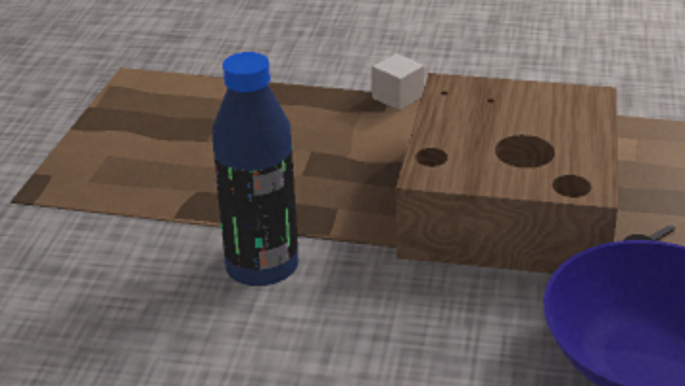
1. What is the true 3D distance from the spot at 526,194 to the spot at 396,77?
23.4 centimeters
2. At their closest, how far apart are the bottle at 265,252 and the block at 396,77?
20.0 centimeters
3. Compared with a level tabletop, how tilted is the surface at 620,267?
59 degrees
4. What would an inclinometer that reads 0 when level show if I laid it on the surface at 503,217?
90 degrees
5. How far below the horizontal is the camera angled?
36 degrees
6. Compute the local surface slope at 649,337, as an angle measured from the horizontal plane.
0 degrees
